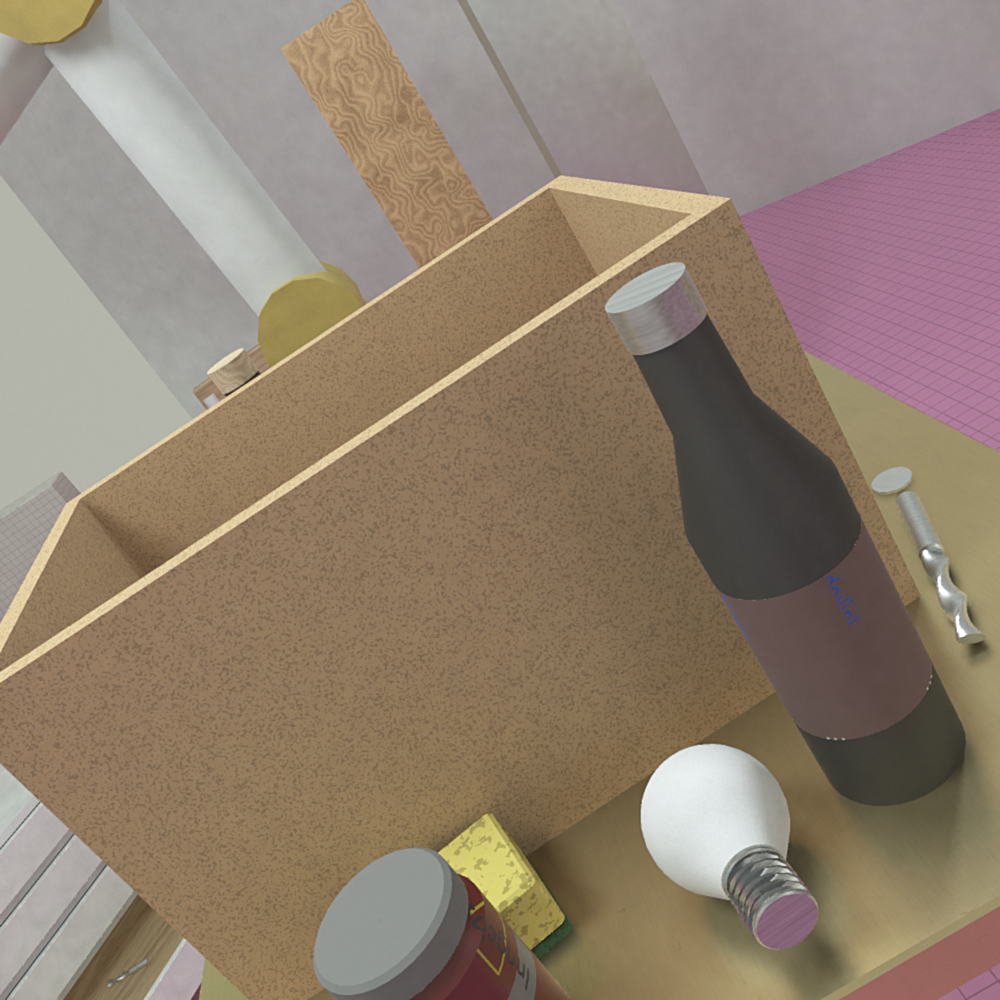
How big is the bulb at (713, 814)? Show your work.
Physical size: about 7.1 cm
Endpoints: (693, 746), (747, 926)
Size in pixels = sqrt((747 - 693)^2 + (926 - 746)^2) = 188 px
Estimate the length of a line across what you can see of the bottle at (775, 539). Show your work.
Physical size: about 5.8 cm
Endpoints: (710, 577), (850, 496)
Size in pixels = sqrt((850 - 710)^2 + (577 - 496)^2) = 162 px
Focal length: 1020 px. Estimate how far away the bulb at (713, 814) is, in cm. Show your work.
Depth = focal length * physical size / size in pixels = 1020 * 7.1 / 188 = 38.5 cm
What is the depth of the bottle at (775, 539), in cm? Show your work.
Depth = focal length * physical size / size in pixels = 1020 * 5.8 / 162 = 36.5 cm
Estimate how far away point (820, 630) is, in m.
0.370
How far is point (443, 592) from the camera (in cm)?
44.3
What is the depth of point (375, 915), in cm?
35.6
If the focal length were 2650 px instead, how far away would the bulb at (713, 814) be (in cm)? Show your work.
Depth = focal length * physical size / size in pixels = 2650 * 7.1 / 188 = 100.1 cm
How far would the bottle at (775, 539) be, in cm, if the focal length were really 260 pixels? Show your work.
Depth = focal length * physical size / size in pixels = 260 * 5.8 / 162 = 9.3 cm
